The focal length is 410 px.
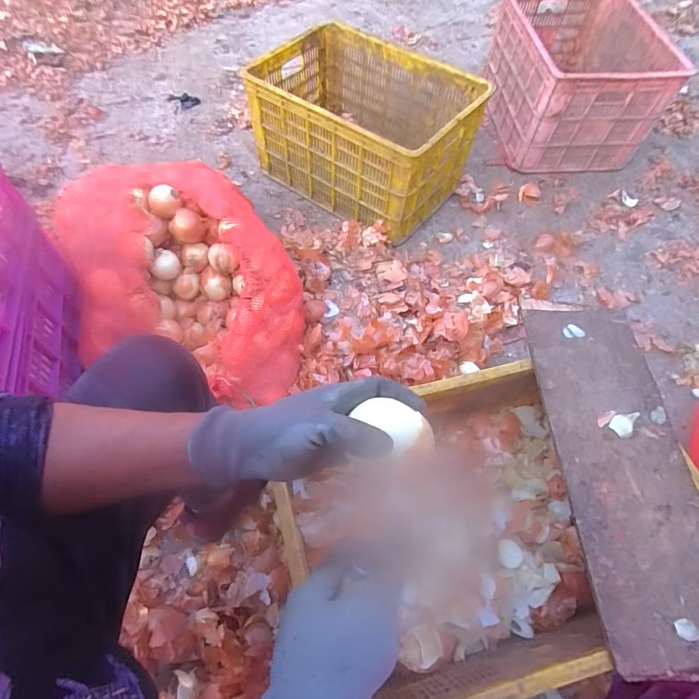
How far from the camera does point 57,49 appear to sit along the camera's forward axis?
59.37 inches

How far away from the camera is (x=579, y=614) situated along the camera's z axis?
63.0 cm

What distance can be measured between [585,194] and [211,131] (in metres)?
1.151

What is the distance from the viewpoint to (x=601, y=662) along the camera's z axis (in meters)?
0.444

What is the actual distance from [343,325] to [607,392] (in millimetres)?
532

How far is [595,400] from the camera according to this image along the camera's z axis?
58.9 centimetres

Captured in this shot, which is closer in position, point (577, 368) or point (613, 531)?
point (613, 531)

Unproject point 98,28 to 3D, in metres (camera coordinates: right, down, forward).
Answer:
(-0.972, -1.232, 1.594)

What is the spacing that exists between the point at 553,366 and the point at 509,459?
176 mm

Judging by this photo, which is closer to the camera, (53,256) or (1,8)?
(53,256)

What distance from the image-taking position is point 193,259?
0.884 meters

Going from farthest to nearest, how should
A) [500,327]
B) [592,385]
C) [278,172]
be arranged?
[278,172] > [500,327] > [592,385]

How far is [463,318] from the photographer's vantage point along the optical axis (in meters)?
0.953

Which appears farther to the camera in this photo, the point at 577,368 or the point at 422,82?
the point at 422,82

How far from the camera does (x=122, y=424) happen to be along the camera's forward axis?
1.006 ft

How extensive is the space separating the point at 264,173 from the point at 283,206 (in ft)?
0.449

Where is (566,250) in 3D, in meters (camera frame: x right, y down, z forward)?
(0.569, -0.258, 1.140)

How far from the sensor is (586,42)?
4.576 ft

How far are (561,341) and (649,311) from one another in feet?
1.895

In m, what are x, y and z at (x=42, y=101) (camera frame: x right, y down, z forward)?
(-1.020, -0.816, 1.348)

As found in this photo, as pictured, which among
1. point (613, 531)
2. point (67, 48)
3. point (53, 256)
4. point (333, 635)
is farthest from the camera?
point (67, 48)

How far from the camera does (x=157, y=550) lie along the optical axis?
710 millimetres

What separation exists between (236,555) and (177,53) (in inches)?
68.72
